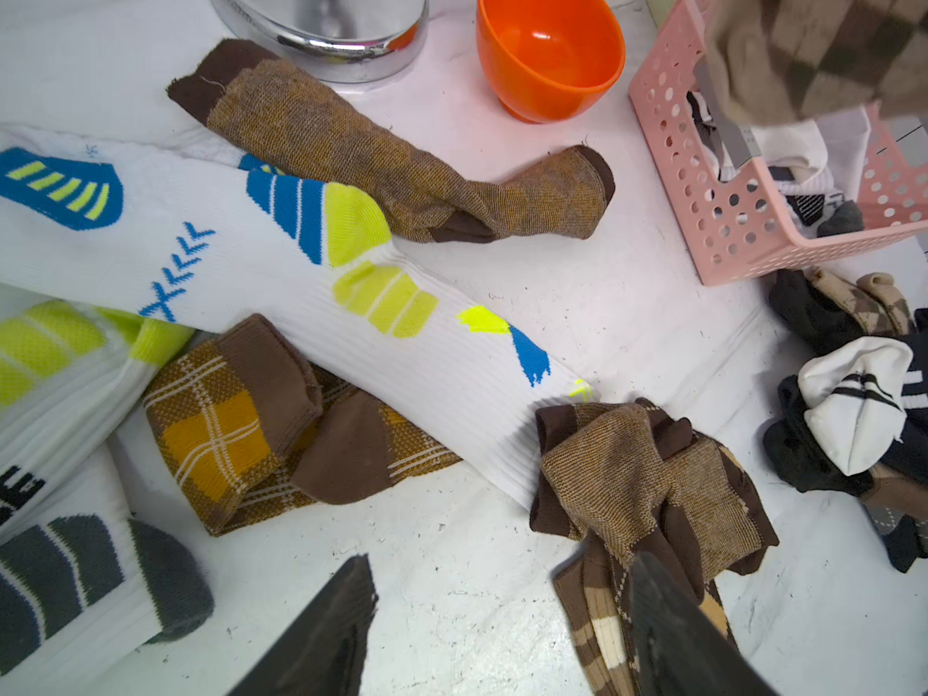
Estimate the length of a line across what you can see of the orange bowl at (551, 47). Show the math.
Physical span ≈ 10.5 cm
Edge pixels: (481, 61), (624, 61)
Apparent span = 624 - 481 = 143 px
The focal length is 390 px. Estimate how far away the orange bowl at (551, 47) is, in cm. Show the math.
Distance from the camera = focal length × physical span / apparent span = 390 × 10.5 / 143 = 28.6 cm
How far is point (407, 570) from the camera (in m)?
0.21
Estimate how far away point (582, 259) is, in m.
0.29
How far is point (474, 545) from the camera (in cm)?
21.9
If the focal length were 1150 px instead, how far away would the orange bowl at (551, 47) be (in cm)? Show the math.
Distance from the camera = focal length × physical span / apparent span = 1150 × 10.5 / 143 = 84.4 cm
